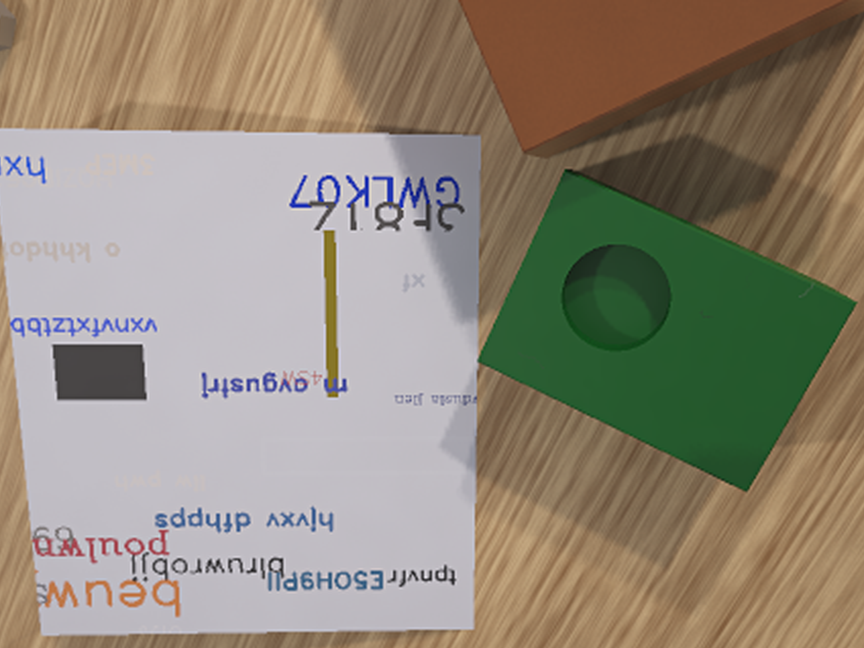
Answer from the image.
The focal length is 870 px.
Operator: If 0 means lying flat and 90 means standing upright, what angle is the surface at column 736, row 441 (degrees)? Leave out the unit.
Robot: 0
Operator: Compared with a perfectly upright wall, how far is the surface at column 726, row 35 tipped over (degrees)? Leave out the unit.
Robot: 90
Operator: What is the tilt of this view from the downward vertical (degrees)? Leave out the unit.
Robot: 16
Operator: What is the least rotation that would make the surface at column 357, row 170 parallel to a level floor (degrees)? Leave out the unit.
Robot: 14
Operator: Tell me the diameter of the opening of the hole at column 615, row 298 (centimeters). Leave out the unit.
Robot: 2
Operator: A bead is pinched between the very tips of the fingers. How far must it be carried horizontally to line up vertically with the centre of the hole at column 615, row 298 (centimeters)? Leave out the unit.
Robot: 5
